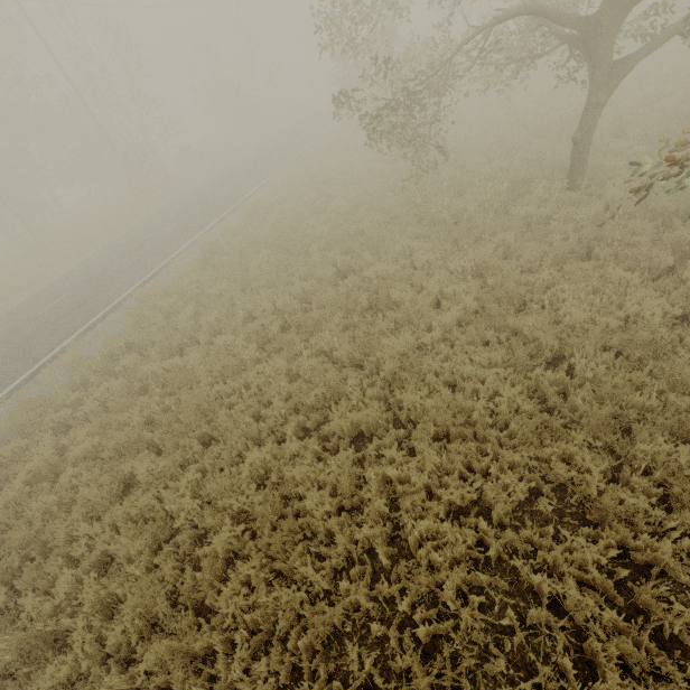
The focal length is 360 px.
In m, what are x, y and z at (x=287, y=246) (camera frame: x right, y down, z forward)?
(-2.04, -3.44, 12.61)

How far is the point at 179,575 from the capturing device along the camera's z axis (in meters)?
5.29

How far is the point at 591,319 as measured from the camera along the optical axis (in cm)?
670

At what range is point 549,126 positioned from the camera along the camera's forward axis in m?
14.5

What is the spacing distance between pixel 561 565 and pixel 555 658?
952 mm

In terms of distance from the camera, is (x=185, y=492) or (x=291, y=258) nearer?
(x=185, y=492)

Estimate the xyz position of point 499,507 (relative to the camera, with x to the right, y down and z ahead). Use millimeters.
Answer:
(1947, 2066, 4545)

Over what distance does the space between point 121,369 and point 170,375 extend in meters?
2.06

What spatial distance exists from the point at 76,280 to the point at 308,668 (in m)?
17.8

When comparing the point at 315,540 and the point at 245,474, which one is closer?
the point at 315,540

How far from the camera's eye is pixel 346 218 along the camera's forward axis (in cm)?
1340

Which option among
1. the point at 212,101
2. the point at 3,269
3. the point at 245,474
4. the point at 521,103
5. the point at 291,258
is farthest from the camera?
the point at 212,101

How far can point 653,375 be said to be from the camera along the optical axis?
5.39 meters

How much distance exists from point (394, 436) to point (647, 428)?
11.1ft

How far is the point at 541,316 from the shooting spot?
21.2 ft

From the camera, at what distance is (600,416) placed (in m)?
4.67

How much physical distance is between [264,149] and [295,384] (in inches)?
1007

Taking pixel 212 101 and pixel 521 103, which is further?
pixel 212 101

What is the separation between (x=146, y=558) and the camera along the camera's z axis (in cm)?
540

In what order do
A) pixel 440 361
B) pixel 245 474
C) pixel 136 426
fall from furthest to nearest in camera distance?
pixel 136 426 > pixel 440 361 > pixel 245 474

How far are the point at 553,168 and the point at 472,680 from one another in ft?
43.7

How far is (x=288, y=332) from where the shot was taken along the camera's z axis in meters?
8.80

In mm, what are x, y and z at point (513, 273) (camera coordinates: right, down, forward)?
(3714, -1566, 7976)
